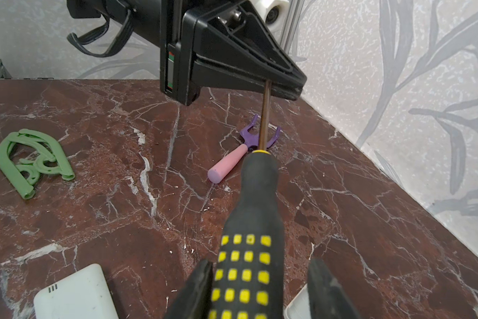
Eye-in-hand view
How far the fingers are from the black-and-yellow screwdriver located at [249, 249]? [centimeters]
Roughly 2.4 cm.
